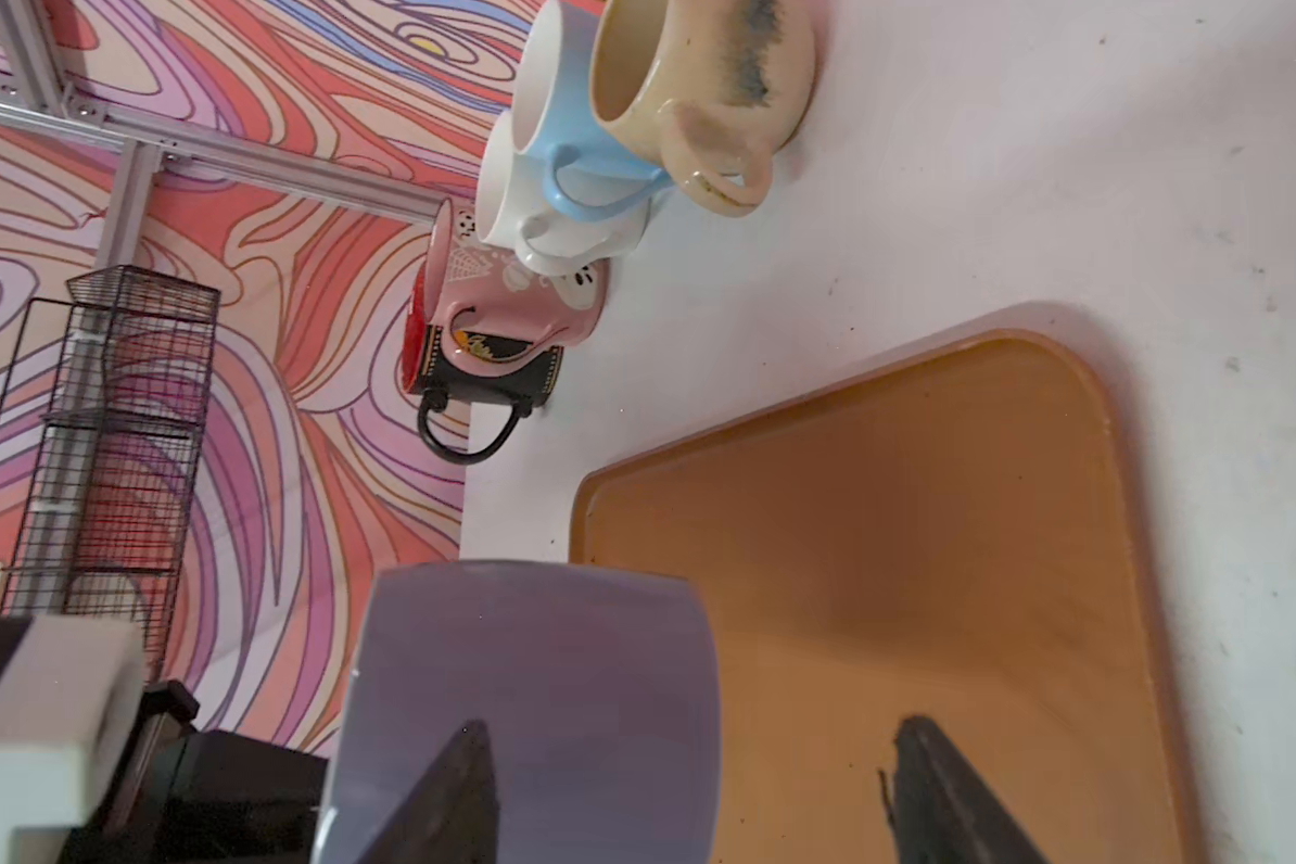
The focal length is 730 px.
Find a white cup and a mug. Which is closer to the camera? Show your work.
White cup: pixel (553, 243), depth ≈ 46.5 cm
Mug: pixel (704, 49), depth ≈ 30.9 cm
Depths: 30.9 < 46.5
Answer: mug
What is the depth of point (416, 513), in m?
0.87
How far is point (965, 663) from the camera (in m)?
0.24
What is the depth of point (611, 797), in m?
0.17
